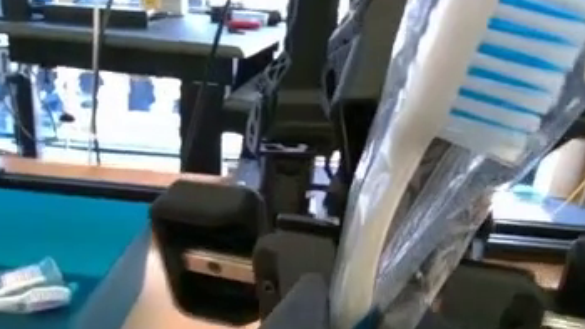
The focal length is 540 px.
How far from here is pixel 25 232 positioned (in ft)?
1.49

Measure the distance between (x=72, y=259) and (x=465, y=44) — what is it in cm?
44.7

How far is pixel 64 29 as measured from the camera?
0.90 m

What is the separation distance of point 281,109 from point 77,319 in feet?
0.87

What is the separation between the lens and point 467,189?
7.6 cm

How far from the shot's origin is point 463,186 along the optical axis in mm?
76

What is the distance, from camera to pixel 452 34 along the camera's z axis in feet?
0.23

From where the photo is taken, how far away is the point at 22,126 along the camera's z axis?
6.544 ft

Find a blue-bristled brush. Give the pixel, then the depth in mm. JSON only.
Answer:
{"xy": [537, 14], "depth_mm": 70}

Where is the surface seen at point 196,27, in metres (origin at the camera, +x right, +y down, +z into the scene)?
(-0.190, -0.269, 1.088)

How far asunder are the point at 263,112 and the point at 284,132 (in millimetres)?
29

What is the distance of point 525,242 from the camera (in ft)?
1.88

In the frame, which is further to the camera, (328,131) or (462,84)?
(328,131)

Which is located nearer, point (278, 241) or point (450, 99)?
point (450, 99)

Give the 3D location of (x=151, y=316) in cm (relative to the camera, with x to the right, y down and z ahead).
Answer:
(-11.0, 11.8, 41.1)

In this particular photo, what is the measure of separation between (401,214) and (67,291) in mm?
388

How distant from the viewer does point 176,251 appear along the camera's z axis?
0.21 m

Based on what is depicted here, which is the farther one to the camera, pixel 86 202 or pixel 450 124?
pixel 86 202
